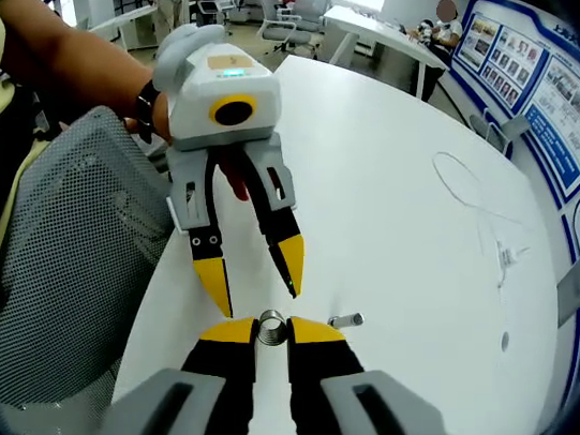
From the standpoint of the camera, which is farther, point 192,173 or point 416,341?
point 416,341

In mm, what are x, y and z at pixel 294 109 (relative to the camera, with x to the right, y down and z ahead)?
(11, -208, 403)

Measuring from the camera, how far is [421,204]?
0.338 meters

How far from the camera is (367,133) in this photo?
15.91 inches

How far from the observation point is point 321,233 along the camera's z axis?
0.915 ft

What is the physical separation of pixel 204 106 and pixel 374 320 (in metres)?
0.266

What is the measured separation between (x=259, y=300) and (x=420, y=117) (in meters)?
0.608

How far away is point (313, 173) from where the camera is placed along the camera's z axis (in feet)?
1.068

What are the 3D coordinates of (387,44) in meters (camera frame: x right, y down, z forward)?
(0.863, -1.449, 1.367)

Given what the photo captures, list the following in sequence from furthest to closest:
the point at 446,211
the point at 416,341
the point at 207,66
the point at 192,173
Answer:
1. the point at 446,211
2. the point at 416,341
3. the point at 192,173
4. the point at 207,66

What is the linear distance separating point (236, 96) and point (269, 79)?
2.2cm

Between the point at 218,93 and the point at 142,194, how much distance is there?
0.170m

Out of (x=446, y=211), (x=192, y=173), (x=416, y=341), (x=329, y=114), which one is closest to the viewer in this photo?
(x=192, y=173)

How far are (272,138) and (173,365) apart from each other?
240 mm

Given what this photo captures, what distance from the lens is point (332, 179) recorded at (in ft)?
1.070

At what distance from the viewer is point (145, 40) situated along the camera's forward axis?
2.242 metres

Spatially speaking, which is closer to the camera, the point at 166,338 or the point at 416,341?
the point at 166,338

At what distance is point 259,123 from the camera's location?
141 mm

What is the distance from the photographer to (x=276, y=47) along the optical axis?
225.7 cm

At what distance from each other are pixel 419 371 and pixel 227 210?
0.328 m

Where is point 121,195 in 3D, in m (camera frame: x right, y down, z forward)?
(-0.175, -0.023, 0.189)

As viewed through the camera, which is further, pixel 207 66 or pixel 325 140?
pixel 325 140

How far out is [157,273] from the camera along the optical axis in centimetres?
21.7
